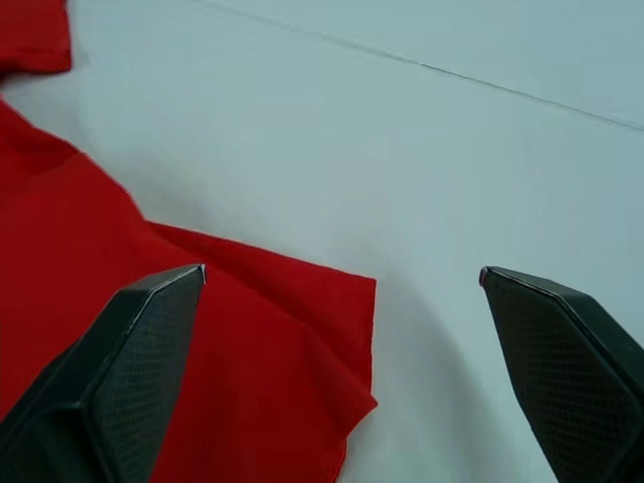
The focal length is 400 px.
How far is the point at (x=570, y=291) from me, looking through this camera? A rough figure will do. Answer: 0.07 meters
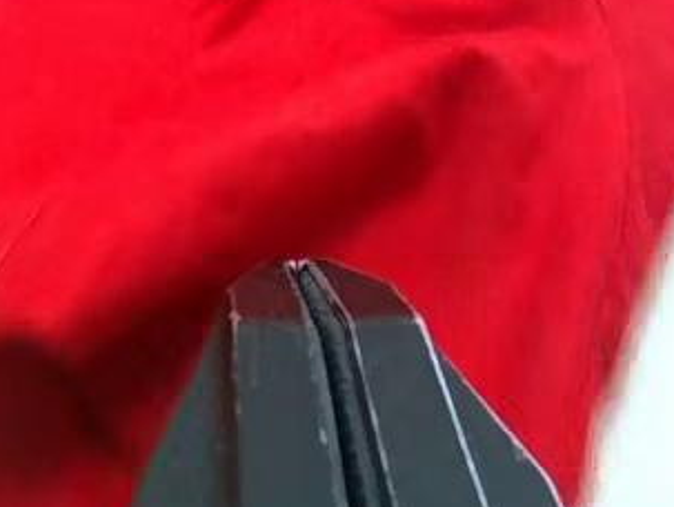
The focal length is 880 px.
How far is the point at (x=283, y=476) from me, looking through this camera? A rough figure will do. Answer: 0.06 meters
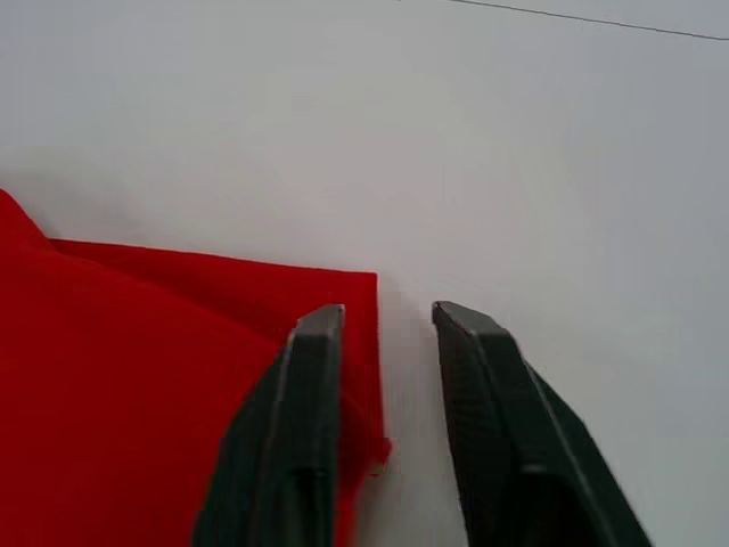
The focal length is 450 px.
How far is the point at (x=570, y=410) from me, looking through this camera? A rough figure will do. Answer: 0.06 meters
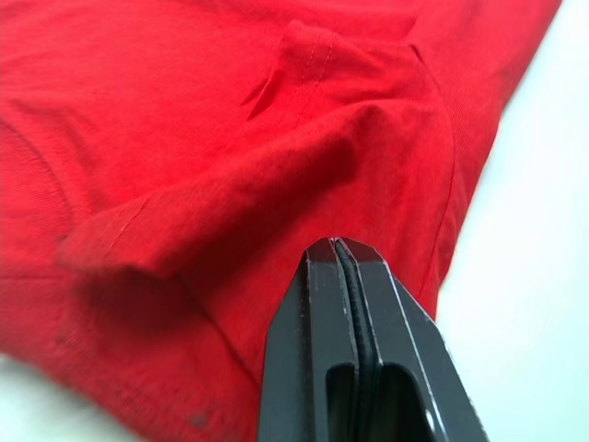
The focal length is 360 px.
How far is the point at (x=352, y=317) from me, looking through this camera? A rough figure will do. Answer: 0.06 meters
